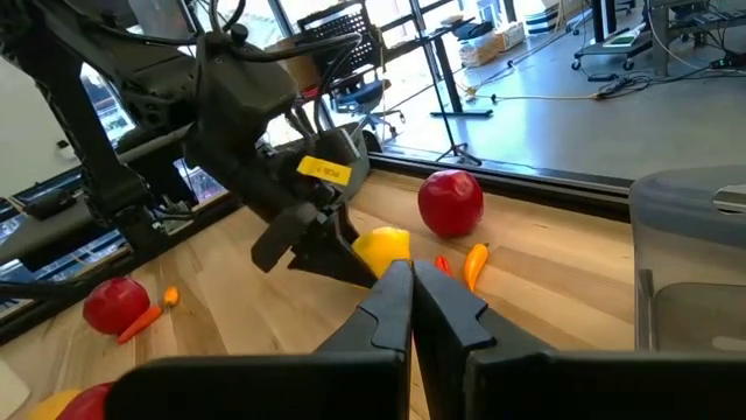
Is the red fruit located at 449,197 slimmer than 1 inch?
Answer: no
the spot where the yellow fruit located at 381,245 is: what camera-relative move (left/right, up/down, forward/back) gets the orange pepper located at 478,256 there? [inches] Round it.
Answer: left: 3 inches, up: 0 inches and back: 0 inches
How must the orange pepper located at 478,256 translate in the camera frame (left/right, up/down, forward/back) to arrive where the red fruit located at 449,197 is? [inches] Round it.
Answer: left: 1 inch, up: 2 inches and forward: 1 inch
